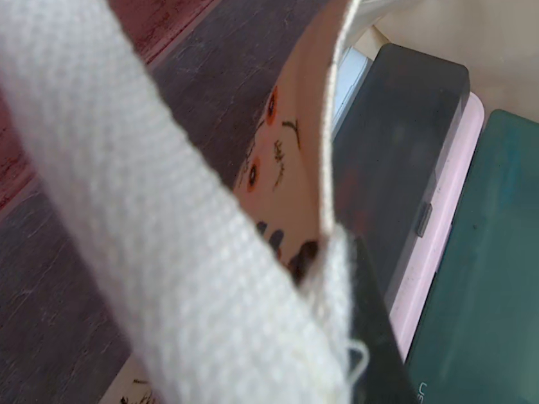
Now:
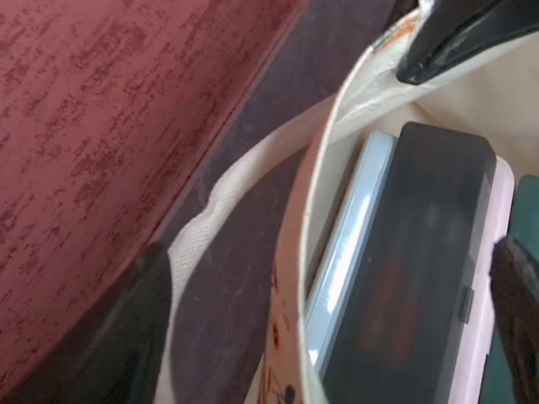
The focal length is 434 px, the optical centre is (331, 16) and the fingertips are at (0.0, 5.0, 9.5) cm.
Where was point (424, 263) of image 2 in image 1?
[386, 176]
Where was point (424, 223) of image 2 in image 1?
[390, 141]
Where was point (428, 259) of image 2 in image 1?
[389, 174]
